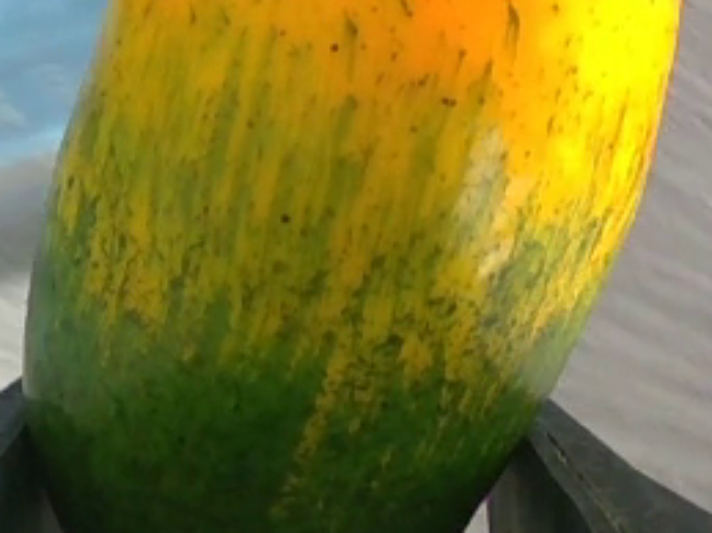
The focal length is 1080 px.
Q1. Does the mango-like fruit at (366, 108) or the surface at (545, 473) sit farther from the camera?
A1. The surface at (545, 473)

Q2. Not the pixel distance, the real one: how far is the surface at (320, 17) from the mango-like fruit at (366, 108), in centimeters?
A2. ~0.8 cm

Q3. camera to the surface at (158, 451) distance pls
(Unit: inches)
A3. ~3.9 in

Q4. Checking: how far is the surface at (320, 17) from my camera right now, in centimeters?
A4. ~8.3 cm

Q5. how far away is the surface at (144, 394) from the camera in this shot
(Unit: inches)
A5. ~3.8 in

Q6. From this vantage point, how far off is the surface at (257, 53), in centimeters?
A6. ~8.5 cm

